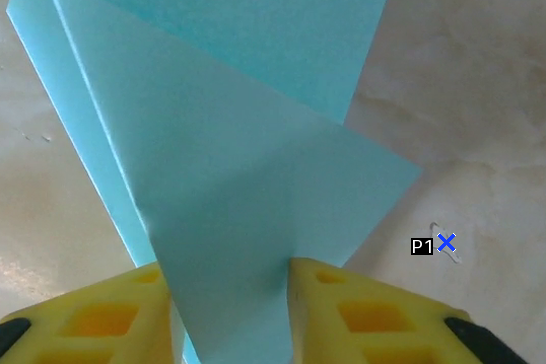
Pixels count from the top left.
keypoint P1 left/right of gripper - right
